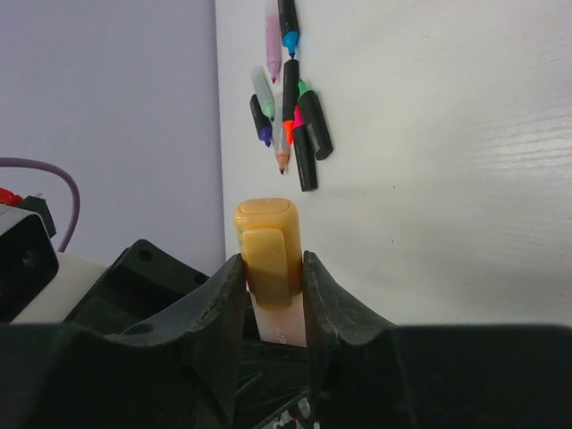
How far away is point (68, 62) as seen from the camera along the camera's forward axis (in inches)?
24.67

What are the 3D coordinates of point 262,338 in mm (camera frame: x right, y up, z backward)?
(-12, -56, -163)

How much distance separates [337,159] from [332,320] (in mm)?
289

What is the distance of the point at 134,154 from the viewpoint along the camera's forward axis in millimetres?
681

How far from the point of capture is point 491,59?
0.668 feet

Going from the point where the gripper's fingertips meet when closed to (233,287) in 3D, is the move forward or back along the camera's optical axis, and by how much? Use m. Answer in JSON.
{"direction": "back", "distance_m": 0.040}

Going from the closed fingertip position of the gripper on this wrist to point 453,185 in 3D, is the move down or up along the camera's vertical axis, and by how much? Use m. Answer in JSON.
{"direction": "up", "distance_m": 0.040}

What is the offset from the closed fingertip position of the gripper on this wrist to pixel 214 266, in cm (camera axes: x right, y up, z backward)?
(-15.1, -8.8, -61.1)

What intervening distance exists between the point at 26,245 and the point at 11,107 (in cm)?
59.2

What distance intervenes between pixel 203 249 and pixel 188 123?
10.34 inches

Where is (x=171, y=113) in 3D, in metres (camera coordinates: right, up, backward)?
(-0.234, 0.209, -0.707)

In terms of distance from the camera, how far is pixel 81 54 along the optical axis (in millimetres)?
635

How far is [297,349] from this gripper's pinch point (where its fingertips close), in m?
0.043

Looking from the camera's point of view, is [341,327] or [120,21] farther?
[120,21]

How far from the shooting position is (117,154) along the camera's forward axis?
26.30 inches

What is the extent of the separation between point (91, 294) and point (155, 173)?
1.870 ft

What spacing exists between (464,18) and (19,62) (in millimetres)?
697

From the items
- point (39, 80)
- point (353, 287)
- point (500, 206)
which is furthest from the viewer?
point (39, 80)

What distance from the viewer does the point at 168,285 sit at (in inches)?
7.30

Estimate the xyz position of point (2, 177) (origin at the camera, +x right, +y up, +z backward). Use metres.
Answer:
(-0.485, 0.067, -0.593)

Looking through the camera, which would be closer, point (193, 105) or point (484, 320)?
point (484, 320)

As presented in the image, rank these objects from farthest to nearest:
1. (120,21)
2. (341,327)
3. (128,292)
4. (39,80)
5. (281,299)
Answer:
(120,21) → (39,80) → (128,292) → (281,299) → (341,327)

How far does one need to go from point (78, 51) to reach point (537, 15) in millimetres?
708

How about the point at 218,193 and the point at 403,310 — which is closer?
the point at 403,310

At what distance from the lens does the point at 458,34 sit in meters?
0.222

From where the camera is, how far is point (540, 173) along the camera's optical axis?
183mm

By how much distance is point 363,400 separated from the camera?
0.158 feet
